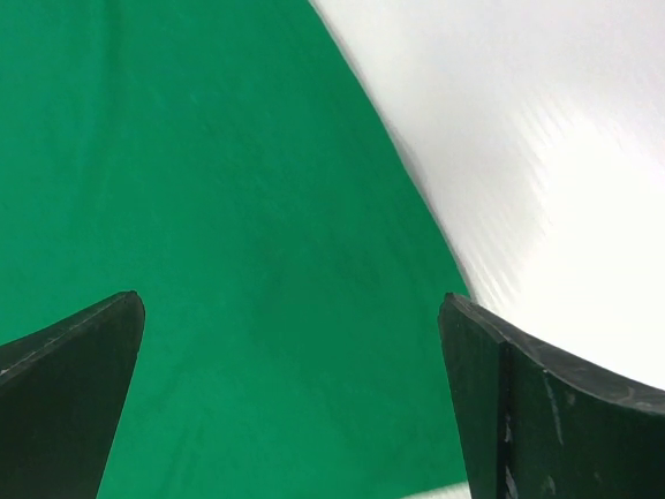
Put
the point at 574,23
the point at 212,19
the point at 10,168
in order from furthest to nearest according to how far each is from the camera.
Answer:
1. the point at 10,168
2. the point at 212,19
3. the point at 574,23

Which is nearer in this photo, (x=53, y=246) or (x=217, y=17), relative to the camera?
(x=217, y=17)

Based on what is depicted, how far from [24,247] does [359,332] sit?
0.25 m

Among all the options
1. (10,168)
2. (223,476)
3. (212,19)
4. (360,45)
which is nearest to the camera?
(360,45)

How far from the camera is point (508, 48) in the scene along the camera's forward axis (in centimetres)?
22.6

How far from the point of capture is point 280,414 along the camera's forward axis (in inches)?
11.16

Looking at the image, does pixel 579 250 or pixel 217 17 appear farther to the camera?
pixel 217 17

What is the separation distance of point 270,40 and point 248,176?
0.240 ft

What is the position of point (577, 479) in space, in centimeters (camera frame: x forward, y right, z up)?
(7.3, 3.5, -3.3)

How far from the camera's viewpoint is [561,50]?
21.9cm

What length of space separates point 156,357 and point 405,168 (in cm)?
19.3

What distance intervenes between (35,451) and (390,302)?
0.19 meters

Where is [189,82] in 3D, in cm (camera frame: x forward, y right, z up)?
(27.9, -8.2, 9.6)

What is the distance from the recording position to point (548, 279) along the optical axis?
23.1 centimetres

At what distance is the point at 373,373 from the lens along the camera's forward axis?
262mm

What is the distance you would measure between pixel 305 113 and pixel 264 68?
0.115 ft

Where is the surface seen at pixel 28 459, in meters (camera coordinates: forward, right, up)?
(0.088, -0.056, -0.039)

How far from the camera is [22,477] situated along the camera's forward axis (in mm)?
86

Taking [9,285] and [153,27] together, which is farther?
[9,285]

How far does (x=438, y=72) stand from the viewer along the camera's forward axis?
9.30 inches

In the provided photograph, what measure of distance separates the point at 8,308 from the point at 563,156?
14.59 inches

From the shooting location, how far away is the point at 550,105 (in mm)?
223

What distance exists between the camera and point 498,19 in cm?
22.6
